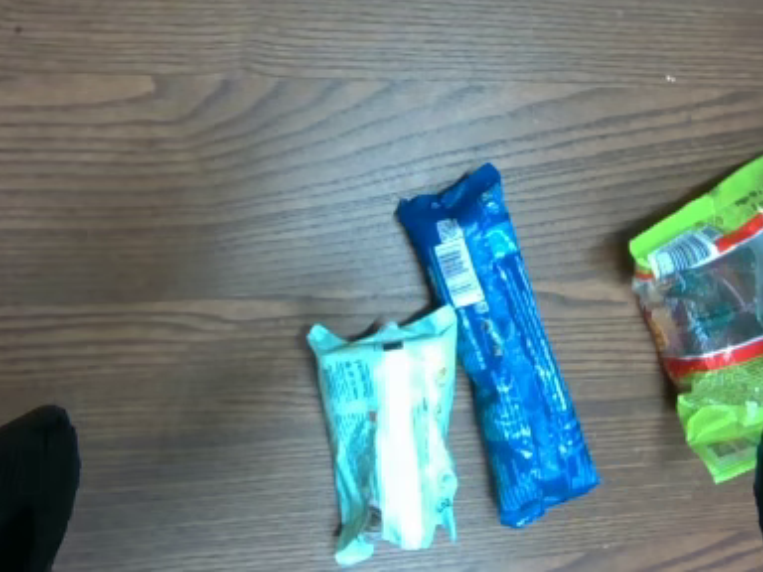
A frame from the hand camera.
My fingers vs the blue packet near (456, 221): how far apart, left to right?
1) 2.7 cm left
2) 2.7 cm right
Answer: 2
Advance the TCP 30 cm along its approach direction: would it remain short of the blue packet?
1) Yes
2) No
Answer: 2
